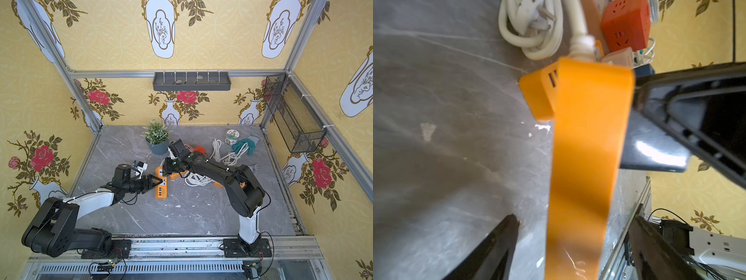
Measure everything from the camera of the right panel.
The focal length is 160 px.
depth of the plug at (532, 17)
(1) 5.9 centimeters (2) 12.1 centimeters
2
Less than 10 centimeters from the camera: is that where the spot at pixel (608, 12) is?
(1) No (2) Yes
1
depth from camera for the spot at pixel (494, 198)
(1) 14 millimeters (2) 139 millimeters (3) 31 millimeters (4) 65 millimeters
2
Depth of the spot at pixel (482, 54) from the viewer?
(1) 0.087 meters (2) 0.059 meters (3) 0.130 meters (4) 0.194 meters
3
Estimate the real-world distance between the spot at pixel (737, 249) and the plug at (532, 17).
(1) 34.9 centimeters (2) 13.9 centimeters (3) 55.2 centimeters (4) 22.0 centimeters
3
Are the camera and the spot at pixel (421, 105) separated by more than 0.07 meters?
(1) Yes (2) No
1
